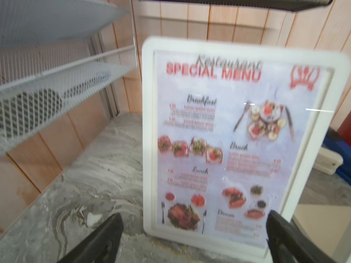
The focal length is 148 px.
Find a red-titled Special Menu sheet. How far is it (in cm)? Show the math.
Pixel: (226, 136)
Opposite edges: (220, 237), (241, 58)
Apparent size = √((241 - 220)² + (237 - 58)²) = 180 px
Physical size ≈ 18.2 cm
Depth = focal length × physical size / apparent size = 148 × 18.2 / 180 = 15.0 cm
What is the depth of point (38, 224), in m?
0.203
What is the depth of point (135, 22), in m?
0.352
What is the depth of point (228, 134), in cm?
14.0
